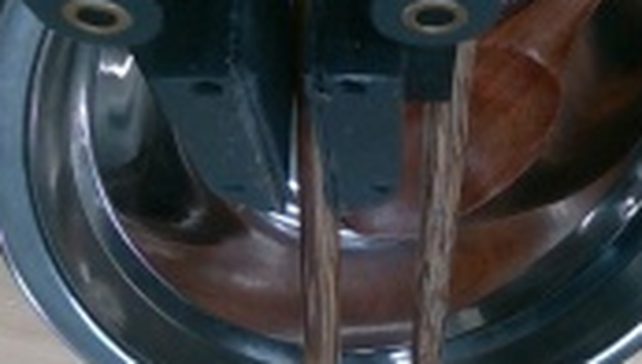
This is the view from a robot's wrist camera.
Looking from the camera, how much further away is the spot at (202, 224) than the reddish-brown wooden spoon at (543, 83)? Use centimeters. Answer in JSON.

{"value_cm": 2.5}

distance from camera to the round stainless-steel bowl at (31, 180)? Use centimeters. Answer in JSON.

{"value_cm": 12.5}

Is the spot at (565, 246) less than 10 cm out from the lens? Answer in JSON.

{"value": false}

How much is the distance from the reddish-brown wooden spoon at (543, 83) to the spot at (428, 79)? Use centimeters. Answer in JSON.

{"value_cm": 6.4}

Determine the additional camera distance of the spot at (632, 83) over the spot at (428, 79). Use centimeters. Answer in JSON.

{"value_cm": 7.1}

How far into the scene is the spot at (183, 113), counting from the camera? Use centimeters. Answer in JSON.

{"value_cm": 8.2}

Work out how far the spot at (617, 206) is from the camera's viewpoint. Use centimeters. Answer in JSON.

{"value_cm": 16.7}

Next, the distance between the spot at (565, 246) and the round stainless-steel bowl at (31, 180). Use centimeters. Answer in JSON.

{"value_cm": 10.9}

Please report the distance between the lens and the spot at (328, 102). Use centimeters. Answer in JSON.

{"value_cm": 8.0}

